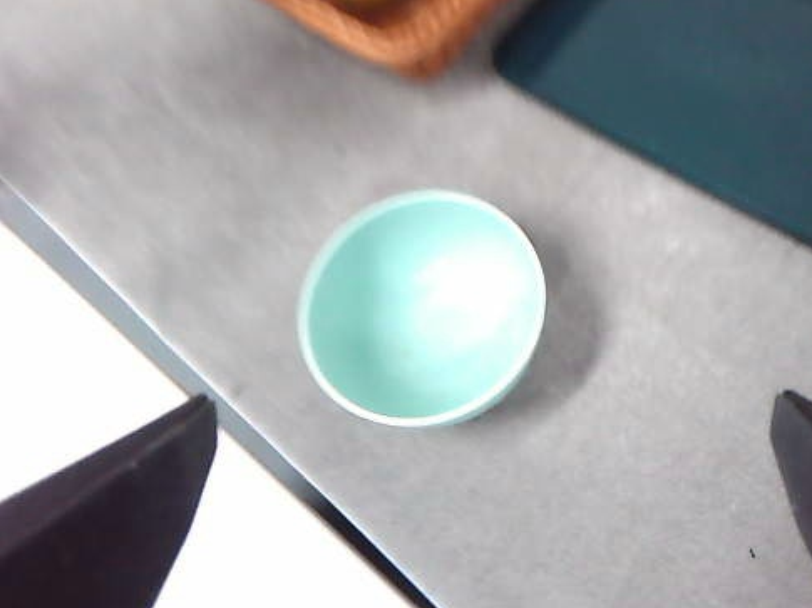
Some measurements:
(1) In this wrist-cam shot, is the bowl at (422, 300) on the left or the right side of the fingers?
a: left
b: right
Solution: a
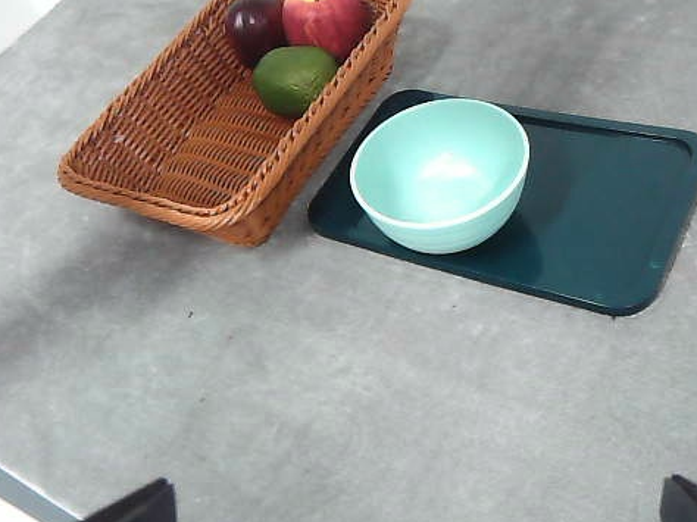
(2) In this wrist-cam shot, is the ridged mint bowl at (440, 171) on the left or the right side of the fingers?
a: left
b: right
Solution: b
